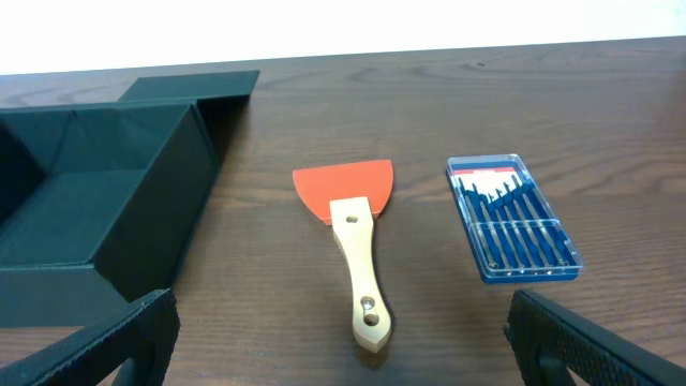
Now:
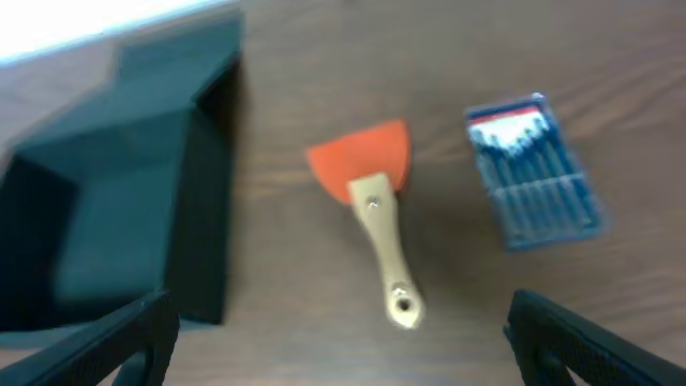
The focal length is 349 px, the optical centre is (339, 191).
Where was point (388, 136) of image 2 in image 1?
[374, 170]
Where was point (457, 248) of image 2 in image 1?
[433, 274]
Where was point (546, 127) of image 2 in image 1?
[522, 183]
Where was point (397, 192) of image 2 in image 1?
[375, 216]
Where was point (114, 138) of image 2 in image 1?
[108, 126]
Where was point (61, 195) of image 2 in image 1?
[26, 177]
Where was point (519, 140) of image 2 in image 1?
[497, 191]
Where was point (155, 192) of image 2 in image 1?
[129, 190]
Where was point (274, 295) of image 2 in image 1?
[227, 299]
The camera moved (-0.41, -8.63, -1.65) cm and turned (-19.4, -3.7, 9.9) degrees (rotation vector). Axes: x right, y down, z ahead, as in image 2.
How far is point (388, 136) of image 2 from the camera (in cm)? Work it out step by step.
In image 1: (374, 170)
Lens distortion: small
Corrected for the turn = (374, 170) rotated by (19.4, 3.7, -9.9) degrees = (386, 35)
Disparity in y = 35 - 136 = -101 px
Pixels from centre = 35 - 191 = -156 px
Depth = (focal length × move down - pixels from centre × move ahead) / disparity = (349 × (-8.63) - (-156) × (-1.65)) / (-101) = (-3011.87 - 257.4) / (-101) = -3269.27 / (-101) = 32.4 cm
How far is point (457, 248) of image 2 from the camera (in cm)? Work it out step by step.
In image 1: (433, 274)
Lens distortion: small
Corrected for the turn = (433, 274) rotated by (19.4, 3.7, -9.9) degrees = (459, 136)
Disparity in y = 136 - 248 = -112 px
Pixels from centre = 136 - 191 = -55 px
Depth = (focal length × move down - pixels from centre × move ahead) / disparity = (349 × (-8.63) - (-55) × (-1.65)) / (-112) = (-3011.87 - 90.75) / (-112) = -3102.62 / (-112) = 27.7 cm
